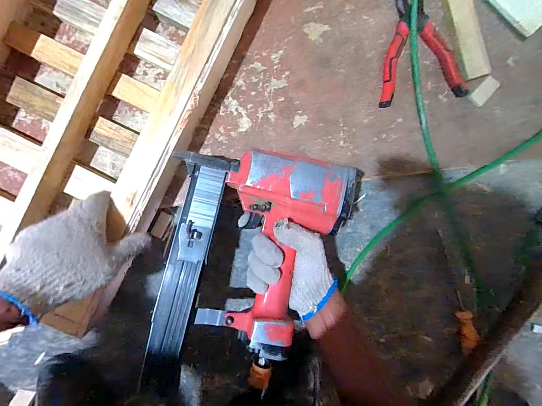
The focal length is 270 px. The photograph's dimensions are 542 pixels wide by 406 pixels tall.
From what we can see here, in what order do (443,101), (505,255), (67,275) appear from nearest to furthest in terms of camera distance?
(67,275) < (443,101) < (505,255)

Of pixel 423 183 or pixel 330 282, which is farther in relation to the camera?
pixel 423 183

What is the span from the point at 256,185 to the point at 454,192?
1.168 feet

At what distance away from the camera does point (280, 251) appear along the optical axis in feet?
1.100

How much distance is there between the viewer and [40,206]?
0.362 metres

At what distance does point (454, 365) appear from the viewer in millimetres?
431

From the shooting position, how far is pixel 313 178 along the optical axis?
33.5 centimetres

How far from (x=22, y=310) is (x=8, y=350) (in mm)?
296

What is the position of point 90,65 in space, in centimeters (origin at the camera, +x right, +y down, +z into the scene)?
(-23.3, -17.6, 34.5)

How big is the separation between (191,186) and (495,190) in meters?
0.499

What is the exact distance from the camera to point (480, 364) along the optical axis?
1.395 feet

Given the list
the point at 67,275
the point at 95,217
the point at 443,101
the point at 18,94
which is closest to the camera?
the point at 67,275

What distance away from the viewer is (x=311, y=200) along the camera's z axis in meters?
0.337

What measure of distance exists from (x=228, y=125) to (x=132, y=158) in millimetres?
145

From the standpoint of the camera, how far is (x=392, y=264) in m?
0.461

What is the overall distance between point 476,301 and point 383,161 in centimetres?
26.9

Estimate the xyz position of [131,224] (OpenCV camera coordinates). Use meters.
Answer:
(-0.184, 0.029, 0.352)

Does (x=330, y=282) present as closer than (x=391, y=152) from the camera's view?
Yes

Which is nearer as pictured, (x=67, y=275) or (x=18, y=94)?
(x=67, y=275)

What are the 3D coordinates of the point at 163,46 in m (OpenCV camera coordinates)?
(-0.155, -0.227, 0.387)

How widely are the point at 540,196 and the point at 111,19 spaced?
717 mm

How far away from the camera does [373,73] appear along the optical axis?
418 millimetres

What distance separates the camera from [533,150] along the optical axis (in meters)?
0.441
